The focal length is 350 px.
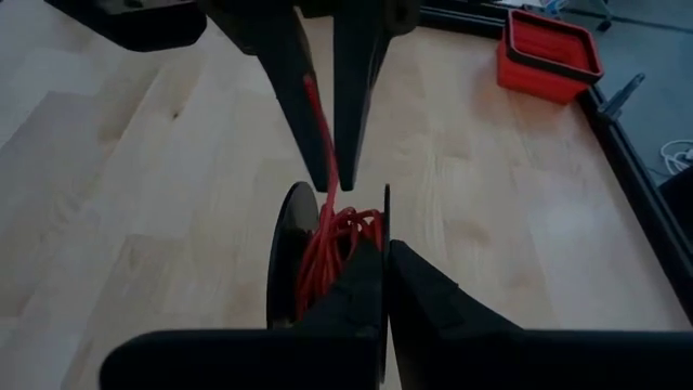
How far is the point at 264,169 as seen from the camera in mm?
319

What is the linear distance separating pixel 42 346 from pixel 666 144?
2332 mm

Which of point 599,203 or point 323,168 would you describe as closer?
point 323,168

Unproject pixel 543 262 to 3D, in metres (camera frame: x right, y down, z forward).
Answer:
(0.170, 0.058, 0.307)

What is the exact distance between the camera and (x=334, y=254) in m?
0.128

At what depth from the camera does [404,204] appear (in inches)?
12.61

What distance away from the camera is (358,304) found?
0.064 m

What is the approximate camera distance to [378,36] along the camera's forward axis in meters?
0.111

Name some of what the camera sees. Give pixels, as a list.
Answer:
- red strands (324, 244)

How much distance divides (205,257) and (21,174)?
0.557 ft

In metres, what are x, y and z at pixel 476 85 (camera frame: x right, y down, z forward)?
(0.160, -0.141, 0.440)

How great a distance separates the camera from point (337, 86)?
0.113 metres

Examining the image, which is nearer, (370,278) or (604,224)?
(370,278)

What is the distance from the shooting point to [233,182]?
30.7cm

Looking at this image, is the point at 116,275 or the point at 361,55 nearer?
the point at 361,55

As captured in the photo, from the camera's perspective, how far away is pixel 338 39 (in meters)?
0.111

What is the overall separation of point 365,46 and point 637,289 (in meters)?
0.341

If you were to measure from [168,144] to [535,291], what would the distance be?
13.62 inches
